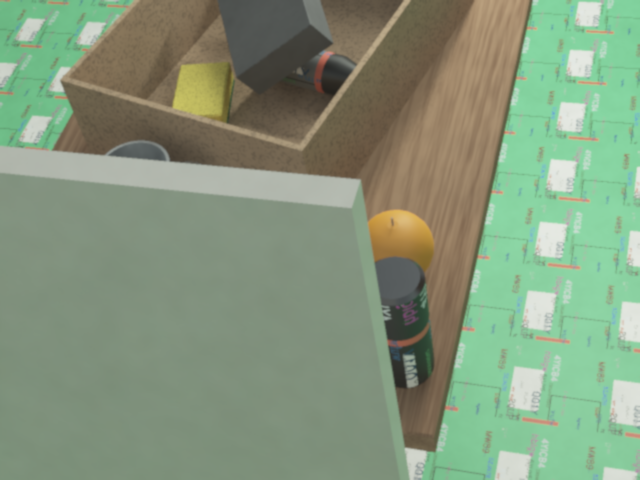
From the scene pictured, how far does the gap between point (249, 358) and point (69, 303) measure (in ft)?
0.396

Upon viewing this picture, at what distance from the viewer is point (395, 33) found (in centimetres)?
117.6

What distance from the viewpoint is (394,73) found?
120.5cm

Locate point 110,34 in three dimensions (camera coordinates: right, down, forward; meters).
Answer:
(-0.232, -0.227, 1.226)

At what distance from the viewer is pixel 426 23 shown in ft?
4.081

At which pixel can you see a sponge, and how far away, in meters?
[205,90], 1.270 meters

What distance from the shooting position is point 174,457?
33.41 inches

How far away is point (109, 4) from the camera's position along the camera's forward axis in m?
2.672

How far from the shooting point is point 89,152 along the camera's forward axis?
1.281 metres

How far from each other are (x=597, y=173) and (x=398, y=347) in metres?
1.251

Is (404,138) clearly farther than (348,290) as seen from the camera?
Yes

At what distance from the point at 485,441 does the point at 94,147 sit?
848 mm

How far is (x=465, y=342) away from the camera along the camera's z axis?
1898 mm

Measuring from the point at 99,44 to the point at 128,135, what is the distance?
0.355ft

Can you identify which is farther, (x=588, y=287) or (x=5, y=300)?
(x=588, y=287)

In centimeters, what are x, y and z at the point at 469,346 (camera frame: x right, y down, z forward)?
(25.5, 18.2, 189.1)

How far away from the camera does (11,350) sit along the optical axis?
30.74 inches

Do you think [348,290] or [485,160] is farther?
[485,160]
